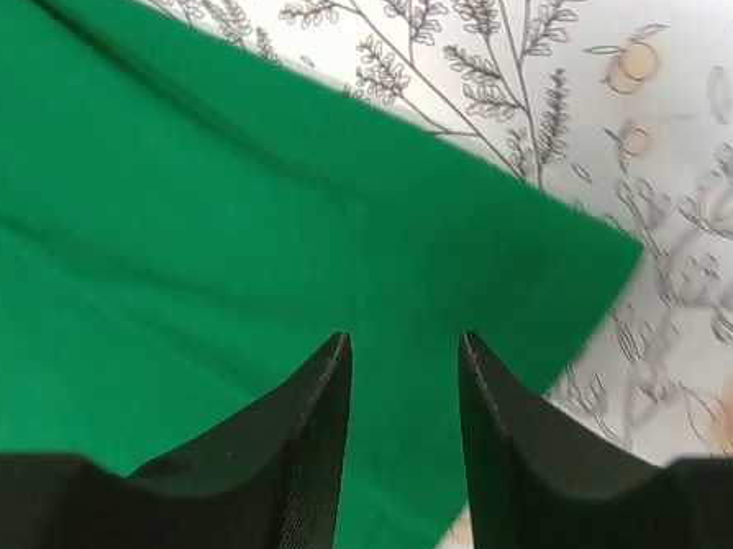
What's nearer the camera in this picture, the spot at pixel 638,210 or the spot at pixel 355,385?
the spot at pixel 638,210
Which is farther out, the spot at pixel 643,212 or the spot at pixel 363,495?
the spot at pixel 363,495
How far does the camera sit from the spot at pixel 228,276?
about 21.3 centimeters
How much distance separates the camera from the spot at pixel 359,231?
about 19.7 centimeters
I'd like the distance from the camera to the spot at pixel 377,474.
about 21.4 centimeters
